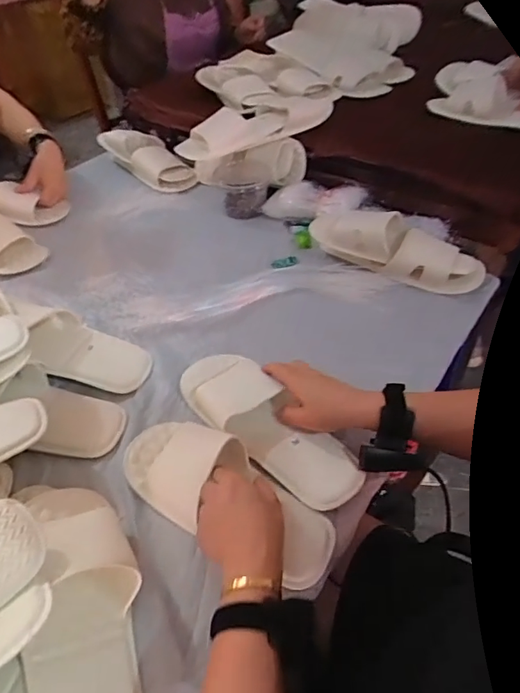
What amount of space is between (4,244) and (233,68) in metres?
0.684

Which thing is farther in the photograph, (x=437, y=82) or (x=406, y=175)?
(x=437, y=82)

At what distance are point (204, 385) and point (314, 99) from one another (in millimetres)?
756

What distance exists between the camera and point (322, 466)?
58.9cm

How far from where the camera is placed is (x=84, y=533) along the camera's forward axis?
19.75 inches

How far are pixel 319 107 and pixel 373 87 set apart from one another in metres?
0.186

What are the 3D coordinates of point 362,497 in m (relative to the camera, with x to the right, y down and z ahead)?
(0.120, 0.176, 0.582)

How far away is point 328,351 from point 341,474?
0.224 metres

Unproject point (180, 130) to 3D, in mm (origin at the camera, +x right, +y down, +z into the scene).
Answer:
(-190, -517, 1194)

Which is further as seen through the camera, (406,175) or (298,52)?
(298,52)

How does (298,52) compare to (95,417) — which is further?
(298,52)

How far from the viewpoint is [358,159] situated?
0.959 m

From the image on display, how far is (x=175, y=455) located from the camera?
1.971ft

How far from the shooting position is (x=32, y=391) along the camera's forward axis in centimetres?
69.3

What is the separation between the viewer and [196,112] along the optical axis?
1.179 meters

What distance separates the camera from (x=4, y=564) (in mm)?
428

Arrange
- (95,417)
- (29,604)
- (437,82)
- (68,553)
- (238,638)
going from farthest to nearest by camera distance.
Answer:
1. (437,82)
2. (95,417)
3. (68,553)
4. (29,604)
5. (238,638)

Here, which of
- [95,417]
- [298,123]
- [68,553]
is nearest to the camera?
[68,553]

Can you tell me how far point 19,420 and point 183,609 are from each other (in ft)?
0.906

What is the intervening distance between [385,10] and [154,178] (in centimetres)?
80.9

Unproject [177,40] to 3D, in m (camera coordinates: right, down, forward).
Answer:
(-0.247, -0.909, 1.482)

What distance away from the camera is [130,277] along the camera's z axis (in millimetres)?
873

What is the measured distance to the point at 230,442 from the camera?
0.569 metres
